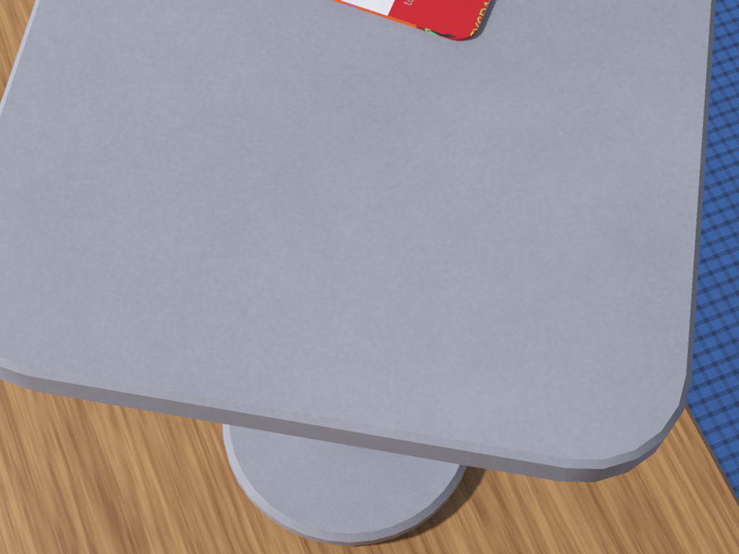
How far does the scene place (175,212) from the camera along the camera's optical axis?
7.83 inches

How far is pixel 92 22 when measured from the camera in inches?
8.38

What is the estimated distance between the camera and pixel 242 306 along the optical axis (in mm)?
193

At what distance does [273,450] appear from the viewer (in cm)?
39.6

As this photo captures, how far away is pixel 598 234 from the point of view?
0.20 meters

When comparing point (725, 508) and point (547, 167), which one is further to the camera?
point (725, 508)

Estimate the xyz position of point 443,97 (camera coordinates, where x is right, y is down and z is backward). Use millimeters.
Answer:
(11, -28, -210)

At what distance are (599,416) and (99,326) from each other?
0.07m

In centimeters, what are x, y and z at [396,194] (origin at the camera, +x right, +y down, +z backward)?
(0.4, -1.2, -20.2)

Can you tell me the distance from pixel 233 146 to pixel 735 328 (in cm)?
111.5

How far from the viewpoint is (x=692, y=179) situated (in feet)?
0.67

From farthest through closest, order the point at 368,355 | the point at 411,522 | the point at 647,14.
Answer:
the point at 411,522
the point at 647,14
the point at 368,355

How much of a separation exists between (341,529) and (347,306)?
205mm

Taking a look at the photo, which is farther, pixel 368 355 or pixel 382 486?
pixel 382 486

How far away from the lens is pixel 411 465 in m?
0.40

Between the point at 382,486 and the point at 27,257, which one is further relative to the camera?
the point at 382,486

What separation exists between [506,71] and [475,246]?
0.03 m

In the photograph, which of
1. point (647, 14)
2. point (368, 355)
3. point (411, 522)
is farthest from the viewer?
point (411, 522)

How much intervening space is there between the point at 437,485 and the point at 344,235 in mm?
208

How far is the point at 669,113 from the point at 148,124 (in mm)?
80

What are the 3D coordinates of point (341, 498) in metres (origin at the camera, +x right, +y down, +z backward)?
(-0.008, 0.064, -0.391)

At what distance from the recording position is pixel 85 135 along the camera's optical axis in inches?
8.03

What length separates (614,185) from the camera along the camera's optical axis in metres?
0.20
